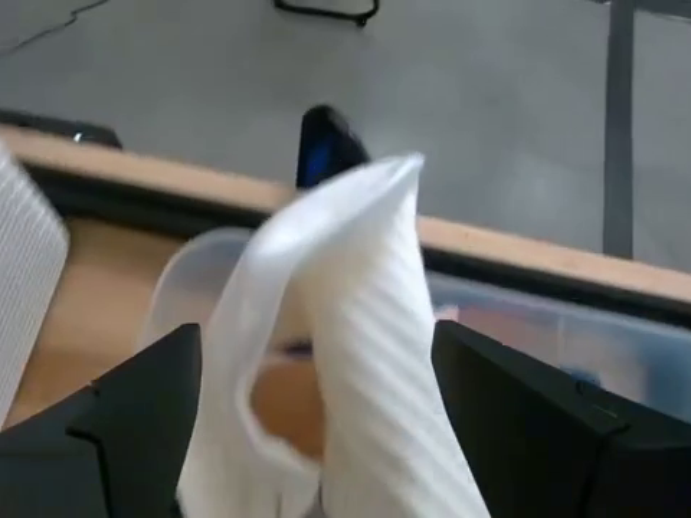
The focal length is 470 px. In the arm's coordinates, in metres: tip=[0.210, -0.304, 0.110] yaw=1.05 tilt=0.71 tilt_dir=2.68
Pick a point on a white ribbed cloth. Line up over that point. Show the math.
White ribbed cloth: at (370, 389)
Going straight down, the gripper lands at: (315, 379)
Gap right in the image: about 0.021 m
Gap up in the image: about -0.005 m
Image right, in the arm's axes = (cos(yaw), sin(yaw)) = (cos(1.05), sin(1.05)) = (0.498, 0.867)
Image up, in the arm's axes = (-sin(yaw), cos(yaw)) = (-0.867, 0.498)
Move = gap right * image right + gap up * image up = 0.021 * (0.498, 0.867) + (-0.005) * (-0.867, 0.498) = (0.015, 0.016) m
New position = tip + move = (0.210, -0.304) + (0.015, 0.016) = (0.225, -0.288) m
Length of the move = sqrt(0.015^2 + 0.016^2) = 0.022 m
Already lined up (within 0.02 m)? 0.022 >= 0.02, so no
